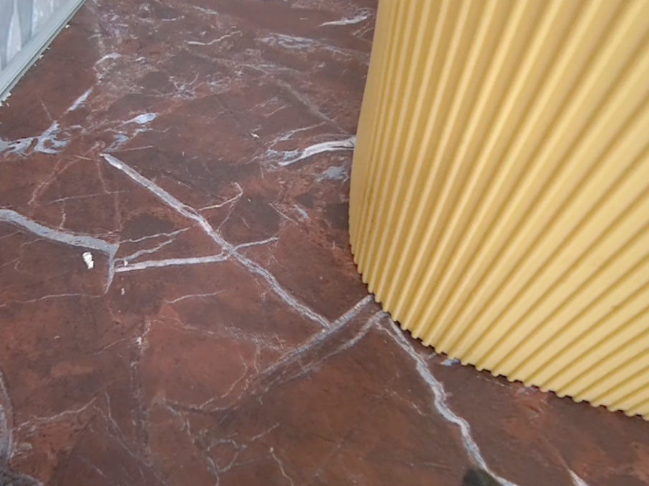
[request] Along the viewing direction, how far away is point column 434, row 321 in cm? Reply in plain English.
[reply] Somewhere near 18 centimeters.
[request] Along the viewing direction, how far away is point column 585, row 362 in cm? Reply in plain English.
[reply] Somewhere near 17 centimeters.
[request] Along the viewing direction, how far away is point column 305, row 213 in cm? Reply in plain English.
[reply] Somewhere near 23 centimeters.
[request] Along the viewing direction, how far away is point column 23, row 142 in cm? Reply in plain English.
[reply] Somewhere near 23 centimeters.
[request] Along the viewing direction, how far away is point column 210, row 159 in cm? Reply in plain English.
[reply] Somewhere near 24 centimeters.
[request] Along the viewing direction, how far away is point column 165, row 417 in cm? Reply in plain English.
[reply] Somewhere near 17 centimeters.
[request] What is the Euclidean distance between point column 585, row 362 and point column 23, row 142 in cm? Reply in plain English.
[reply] It comes to 26 centimeters.
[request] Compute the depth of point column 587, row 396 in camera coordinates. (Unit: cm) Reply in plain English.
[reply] The camera is 18 centimeters from point column 587, row 396.
